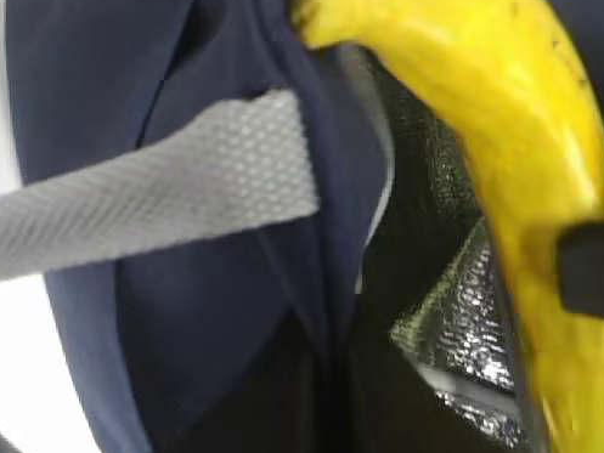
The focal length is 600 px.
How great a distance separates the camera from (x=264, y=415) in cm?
8.1

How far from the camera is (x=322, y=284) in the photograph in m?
0.11

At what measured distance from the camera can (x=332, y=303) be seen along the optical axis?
0.348 ft

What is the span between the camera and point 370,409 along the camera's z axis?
3.28 inches

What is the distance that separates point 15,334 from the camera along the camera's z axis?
12.12 inches

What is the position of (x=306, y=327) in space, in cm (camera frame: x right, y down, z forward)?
(0.1, 1.8, 10.8)

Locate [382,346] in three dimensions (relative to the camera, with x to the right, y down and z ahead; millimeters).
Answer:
(14, 21, 103)

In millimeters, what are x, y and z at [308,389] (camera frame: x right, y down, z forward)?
(1, 24, 92)

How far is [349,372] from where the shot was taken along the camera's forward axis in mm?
99

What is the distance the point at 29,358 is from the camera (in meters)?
0.31

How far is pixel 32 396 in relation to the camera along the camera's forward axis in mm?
316

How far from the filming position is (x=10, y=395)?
1.025 feet
